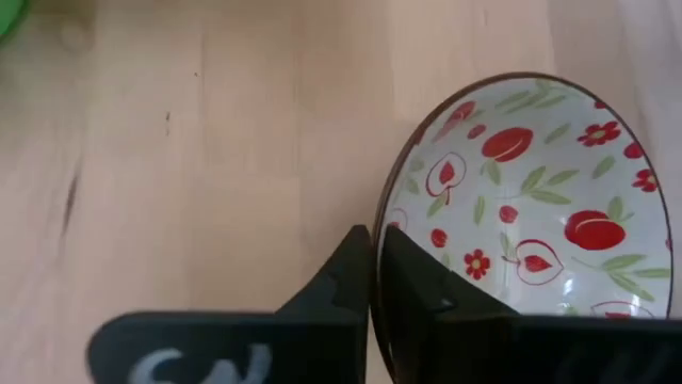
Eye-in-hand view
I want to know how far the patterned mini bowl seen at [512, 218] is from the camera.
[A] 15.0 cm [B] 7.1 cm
A
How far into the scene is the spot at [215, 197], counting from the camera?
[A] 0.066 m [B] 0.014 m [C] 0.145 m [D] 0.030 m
C
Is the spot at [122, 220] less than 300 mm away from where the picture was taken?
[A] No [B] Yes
B
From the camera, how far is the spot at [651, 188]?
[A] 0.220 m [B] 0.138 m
B
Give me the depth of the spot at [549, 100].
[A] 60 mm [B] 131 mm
B
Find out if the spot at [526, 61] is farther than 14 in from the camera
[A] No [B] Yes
A
